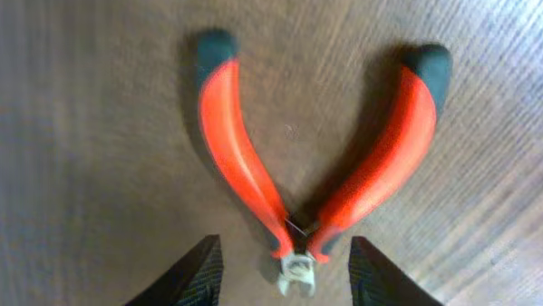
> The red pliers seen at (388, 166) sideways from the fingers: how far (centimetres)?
From here, 3 centimetres to the right.
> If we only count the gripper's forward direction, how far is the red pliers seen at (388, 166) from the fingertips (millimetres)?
Roughly 9 millimetres ahead of the tips.
